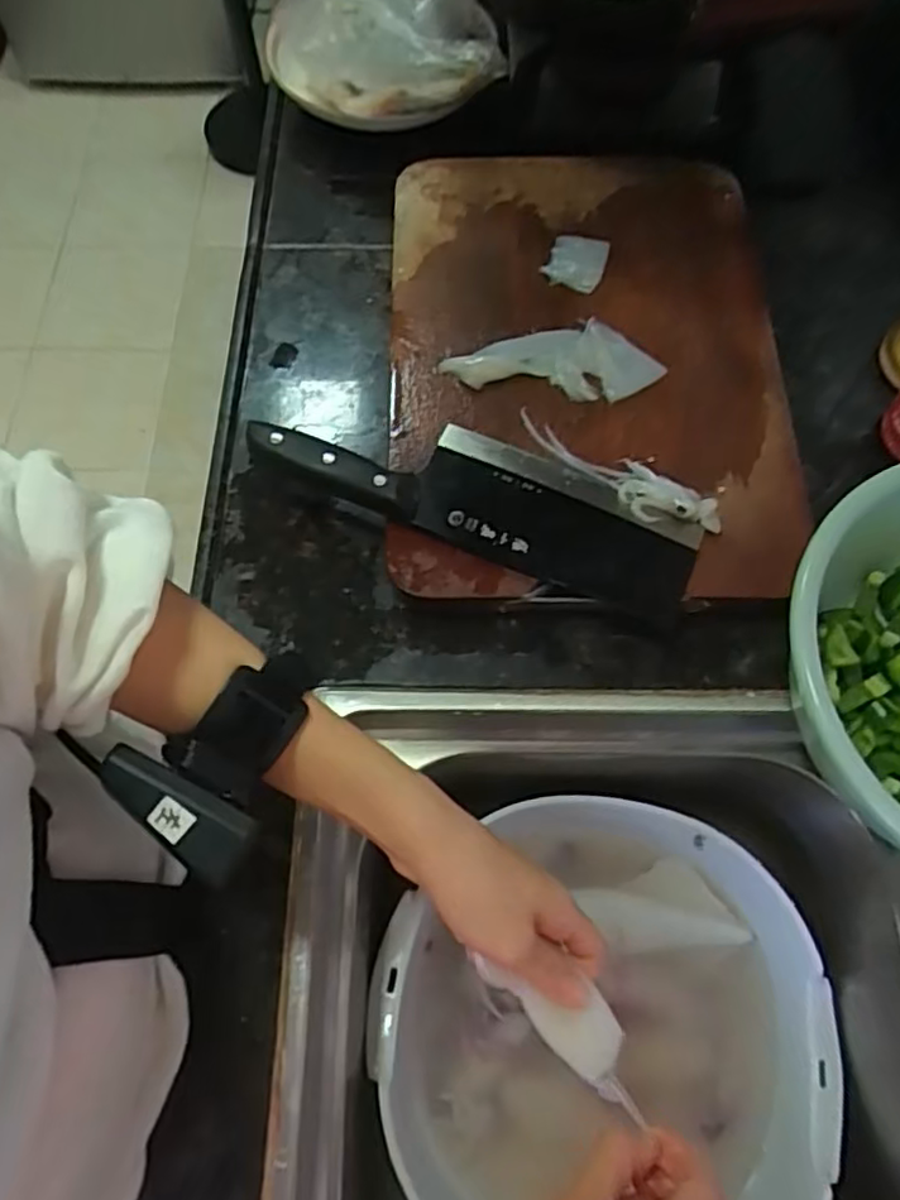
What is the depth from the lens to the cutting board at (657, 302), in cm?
54.1
